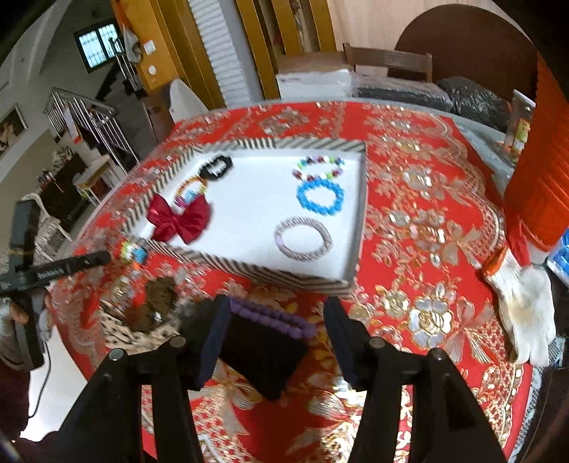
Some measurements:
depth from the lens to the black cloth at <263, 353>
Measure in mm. The depth is 150 mm.
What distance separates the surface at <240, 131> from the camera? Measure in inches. Maybe 18.4 in.
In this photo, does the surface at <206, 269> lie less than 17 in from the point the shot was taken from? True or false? true
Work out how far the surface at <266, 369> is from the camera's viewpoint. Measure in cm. About 14.4 cm from the camera.
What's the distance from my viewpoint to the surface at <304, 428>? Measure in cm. About 12.6 cm from the camera.
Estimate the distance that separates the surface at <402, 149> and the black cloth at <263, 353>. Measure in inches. It comes to 14.7 in.
